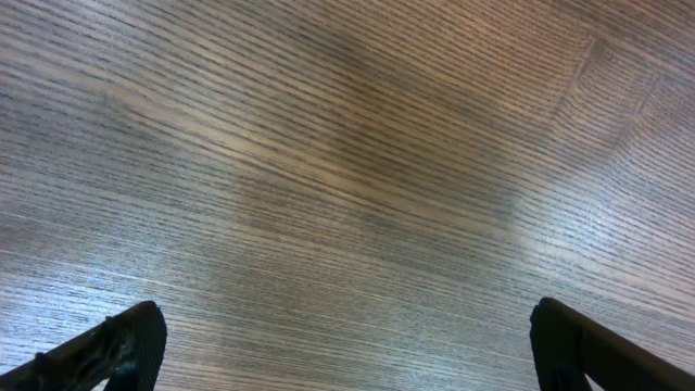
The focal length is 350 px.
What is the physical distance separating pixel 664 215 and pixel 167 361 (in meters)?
0.244

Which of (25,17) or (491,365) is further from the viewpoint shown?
(491,365)

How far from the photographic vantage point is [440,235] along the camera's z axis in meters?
0.156

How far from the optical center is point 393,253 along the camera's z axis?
154mm

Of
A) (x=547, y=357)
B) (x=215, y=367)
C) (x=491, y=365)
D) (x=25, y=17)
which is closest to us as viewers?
(x=547, y=357)

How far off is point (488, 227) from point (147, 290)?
147 millimetres

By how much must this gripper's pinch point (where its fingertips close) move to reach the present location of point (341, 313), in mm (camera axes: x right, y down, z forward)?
(-2, 18, 62)

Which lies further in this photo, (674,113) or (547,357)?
(674,113)

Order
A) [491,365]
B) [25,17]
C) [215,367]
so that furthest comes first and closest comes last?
[491,365] → [215,367] → [25,17]

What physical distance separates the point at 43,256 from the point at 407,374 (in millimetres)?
162

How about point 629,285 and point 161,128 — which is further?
point 629,285

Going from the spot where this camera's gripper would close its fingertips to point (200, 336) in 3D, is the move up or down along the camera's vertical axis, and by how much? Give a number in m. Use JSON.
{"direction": "down", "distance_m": 0.025}

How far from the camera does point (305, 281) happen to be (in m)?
0.150

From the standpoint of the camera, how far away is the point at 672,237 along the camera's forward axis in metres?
0.179

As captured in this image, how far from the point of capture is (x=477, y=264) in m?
0.163

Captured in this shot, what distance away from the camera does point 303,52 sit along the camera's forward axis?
12.9 centimetres

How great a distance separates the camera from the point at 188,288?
0.467ft

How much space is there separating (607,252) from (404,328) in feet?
0.357

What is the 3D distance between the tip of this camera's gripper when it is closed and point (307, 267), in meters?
0.056

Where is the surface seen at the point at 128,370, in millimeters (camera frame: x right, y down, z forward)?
(-51, 40, 80)

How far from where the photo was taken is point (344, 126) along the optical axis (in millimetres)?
137

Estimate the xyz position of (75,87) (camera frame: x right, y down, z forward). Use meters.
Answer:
(-0.093, -0.037, 0.119)

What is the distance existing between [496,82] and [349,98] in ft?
0.203

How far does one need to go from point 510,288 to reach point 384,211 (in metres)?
0.076

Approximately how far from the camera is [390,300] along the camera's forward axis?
159mm

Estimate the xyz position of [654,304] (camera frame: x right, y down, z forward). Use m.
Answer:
(0.164, 0.058, 0.188)

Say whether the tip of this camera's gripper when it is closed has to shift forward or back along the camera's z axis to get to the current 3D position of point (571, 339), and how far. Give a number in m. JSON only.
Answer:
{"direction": "back", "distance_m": 0.024}
